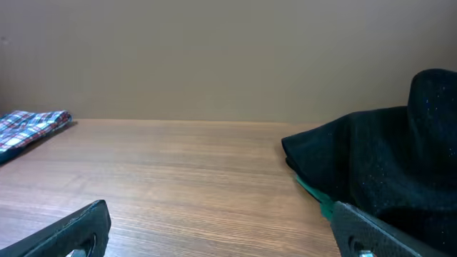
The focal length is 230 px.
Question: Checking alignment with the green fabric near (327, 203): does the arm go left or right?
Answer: right

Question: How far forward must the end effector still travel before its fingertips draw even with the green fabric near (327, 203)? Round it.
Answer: 19 cm

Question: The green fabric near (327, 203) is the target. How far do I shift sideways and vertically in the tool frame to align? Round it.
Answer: right by 14 cm / down by 17 cm

